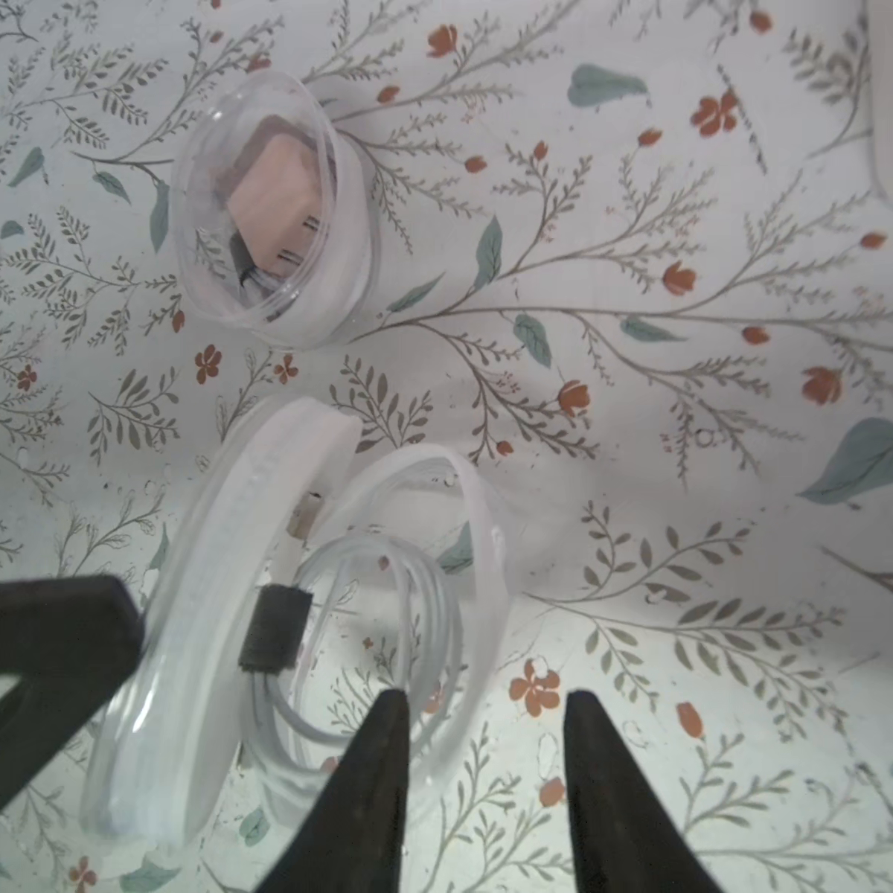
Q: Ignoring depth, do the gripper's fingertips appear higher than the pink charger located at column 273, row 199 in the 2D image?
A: No
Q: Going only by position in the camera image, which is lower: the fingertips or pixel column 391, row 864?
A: Pixel column 391, row 864
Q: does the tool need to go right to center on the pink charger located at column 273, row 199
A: No
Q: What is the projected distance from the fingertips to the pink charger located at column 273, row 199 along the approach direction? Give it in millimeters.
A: Approximately 159 millimeters
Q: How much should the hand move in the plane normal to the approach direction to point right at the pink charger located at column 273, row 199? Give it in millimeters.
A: Left by 89 millimeters; up by 78 millimeters
